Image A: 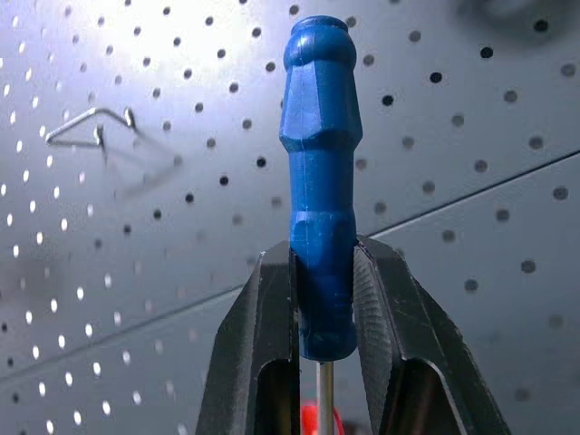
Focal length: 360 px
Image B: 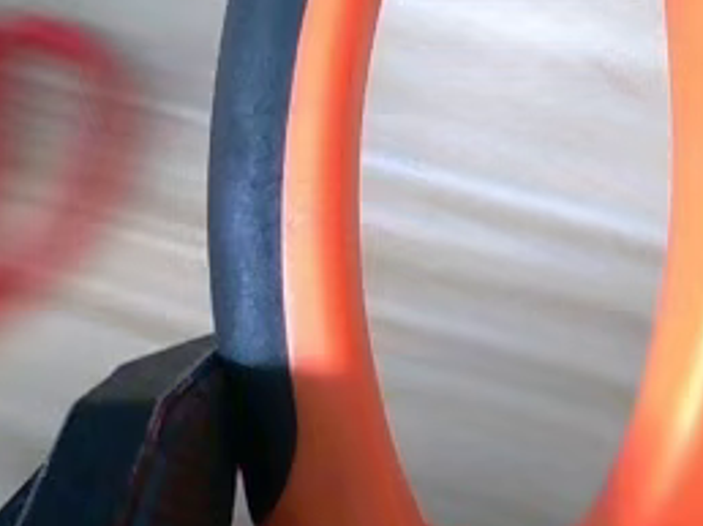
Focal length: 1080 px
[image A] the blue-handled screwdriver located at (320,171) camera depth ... 9.1 cm
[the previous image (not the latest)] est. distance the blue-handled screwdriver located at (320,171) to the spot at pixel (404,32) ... 14.6 cm
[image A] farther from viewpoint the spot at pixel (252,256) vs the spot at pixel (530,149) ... the spot at pixel (252,256)
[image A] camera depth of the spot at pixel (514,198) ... 16.8 cm
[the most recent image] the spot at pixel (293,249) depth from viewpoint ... 8.9 cm
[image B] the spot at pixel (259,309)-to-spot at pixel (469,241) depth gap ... 12.4 cm
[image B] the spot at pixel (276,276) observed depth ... 8.9 cm
